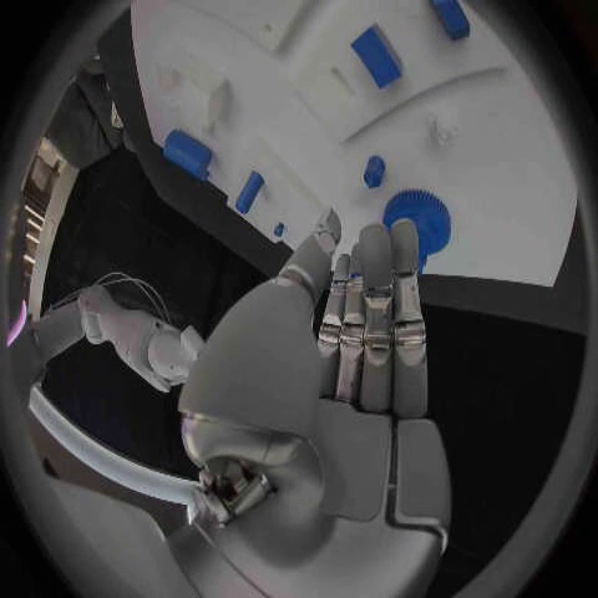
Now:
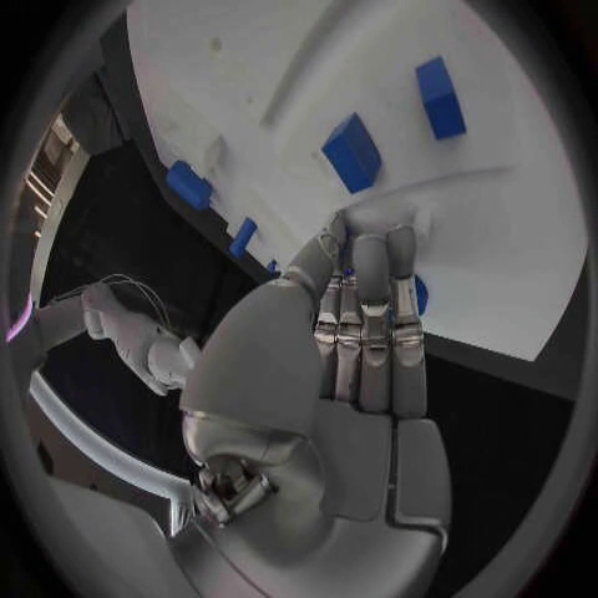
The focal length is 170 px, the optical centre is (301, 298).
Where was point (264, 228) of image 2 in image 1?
[272, 181]
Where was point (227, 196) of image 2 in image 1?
[229, 156]
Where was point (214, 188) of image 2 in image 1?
[214, 152]
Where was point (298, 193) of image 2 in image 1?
[311, 126]
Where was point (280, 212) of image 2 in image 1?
[290, 157]
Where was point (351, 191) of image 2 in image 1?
[379, 85]
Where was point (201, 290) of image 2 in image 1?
[201, 287]
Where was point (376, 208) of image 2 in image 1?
[396, 125]
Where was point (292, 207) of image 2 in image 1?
[303, 146]
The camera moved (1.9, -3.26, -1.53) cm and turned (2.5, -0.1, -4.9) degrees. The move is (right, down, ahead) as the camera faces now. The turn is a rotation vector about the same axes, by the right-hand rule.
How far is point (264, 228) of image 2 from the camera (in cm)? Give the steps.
Match in image 1: (272, 181)
Lens distortion: too large to triangulate
Depth by eye ≈ 18.1 cm
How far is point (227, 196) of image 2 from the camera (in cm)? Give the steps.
Match in image 1: (229, 156)
Lens distortion: too large to triangulate
Depth by eye ≈ 19.5 cm
